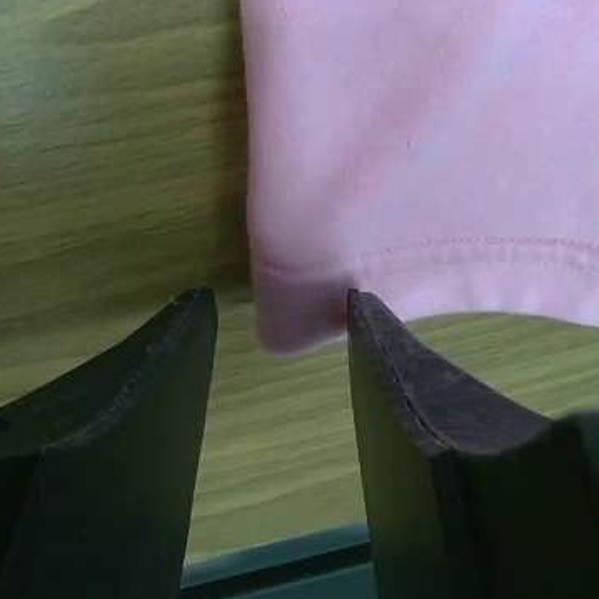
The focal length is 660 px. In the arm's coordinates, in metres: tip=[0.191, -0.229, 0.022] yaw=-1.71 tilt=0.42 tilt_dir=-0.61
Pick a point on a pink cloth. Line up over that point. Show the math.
Pink cloth: pixel (539, 42)
Where the gripper would land: (276, 293)
Gap right in the picture ≈ 0.058 m
Gap up in the picture ≈ 0.055 m
Picture right, in the arm's axes = (cos(yaw), sin(yaw)) = (cos(-1.71), sin(-1.71)) = (-0.139, -0.990)
Picture up, in the arm's axes = (-sin(yaw), cos(yaw)) = (0.990, -0.139)
Move = gap right × picture right + gap up × picture up = 0.058 × (-0.139, -0.990) + 0.055 × (0.990, -0.139) = (0.046, -0.065) m
Goal = tip + move = (0.191, -0.229) + (0.046, -0.065) = (0.237, -0.294) m
Length of the move = √(0.046² + (-0.065)²) = 0.080 m
Already lined up (within 0.02 m)? 0.080 ≥ 0.02, so no
